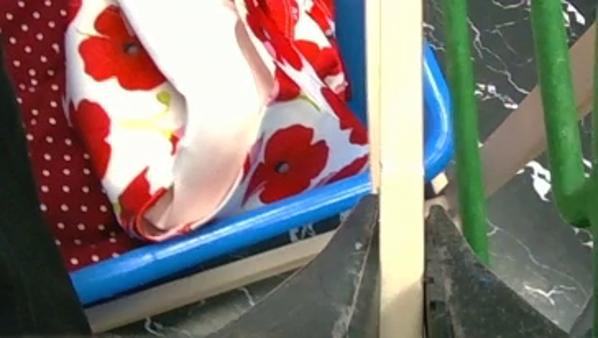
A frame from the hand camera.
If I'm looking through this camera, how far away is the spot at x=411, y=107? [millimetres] The spot at x=411, y=107 is at a depth of 109 mm.
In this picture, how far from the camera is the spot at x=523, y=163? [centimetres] The range from the camera to the spot at x=523, y=163 is 39 cm.
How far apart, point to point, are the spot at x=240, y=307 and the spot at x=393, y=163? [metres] Going straight from the spot at x=240, y=307 to the spot at x=393, y=163 covers 0.43 m.
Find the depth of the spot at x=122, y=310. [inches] From the lens, the spot at x=122, y=310 is about 19 in away.
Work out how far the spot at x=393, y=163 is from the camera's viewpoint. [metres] The spot at x=393, y=163 lies at roughly 0.11 m from the camera.
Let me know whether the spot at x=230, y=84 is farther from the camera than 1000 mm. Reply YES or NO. NO
